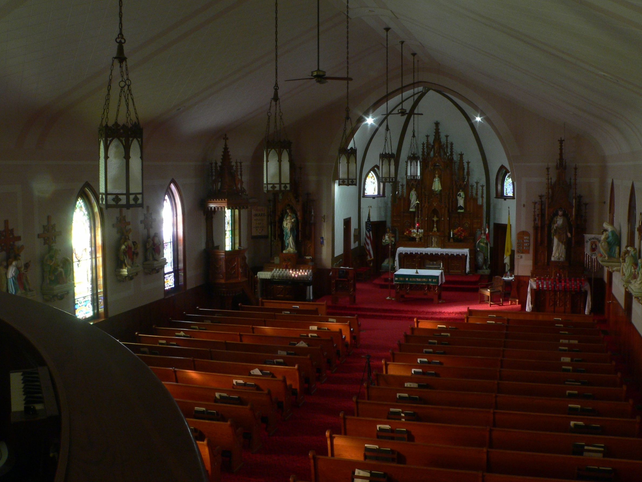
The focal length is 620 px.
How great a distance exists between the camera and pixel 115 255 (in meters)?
12.9

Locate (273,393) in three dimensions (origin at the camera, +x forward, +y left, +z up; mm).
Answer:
(8618, 655, -2096)

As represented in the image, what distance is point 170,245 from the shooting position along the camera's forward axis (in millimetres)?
15311

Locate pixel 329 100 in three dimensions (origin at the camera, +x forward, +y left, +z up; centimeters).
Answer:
(1808, -25, 405)

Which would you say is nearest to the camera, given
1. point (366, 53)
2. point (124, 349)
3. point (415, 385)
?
point (124, 349)

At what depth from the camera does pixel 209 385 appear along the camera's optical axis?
8.70 metres

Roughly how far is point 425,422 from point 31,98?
24.5 ft

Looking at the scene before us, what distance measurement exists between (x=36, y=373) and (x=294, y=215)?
55.0 feet

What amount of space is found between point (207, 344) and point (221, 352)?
28.7 inches

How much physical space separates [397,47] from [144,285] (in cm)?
827

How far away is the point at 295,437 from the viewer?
27.2 feet

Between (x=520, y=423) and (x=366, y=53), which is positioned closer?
(x=520, y=423)

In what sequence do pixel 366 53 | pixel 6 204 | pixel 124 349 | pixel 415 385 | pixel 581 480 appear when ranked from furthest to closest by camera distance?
pixel 366 53
pixel 6 204
pixel 415 385
pixel 581 480
pixel 124 349

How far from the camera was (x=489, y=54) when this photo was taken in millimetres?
10495

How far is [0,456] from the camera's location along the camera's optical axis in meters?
1.93

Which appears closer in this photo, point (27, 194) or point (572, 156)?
point (27, 194)

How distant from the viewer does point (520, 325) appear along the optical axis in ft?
39.6

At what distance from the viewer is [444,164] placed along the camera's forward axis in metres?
22.2

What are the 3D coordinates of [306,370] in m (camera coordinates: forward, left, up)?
(9.62, 0.22, -1.99)

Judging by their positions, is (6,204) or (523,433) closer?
(523,433)

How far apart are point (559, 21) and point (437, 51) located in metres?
8.31

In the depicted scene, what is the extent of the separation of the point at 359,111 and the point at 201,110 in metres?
6.02

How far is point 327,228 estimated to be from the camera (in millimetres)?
18953
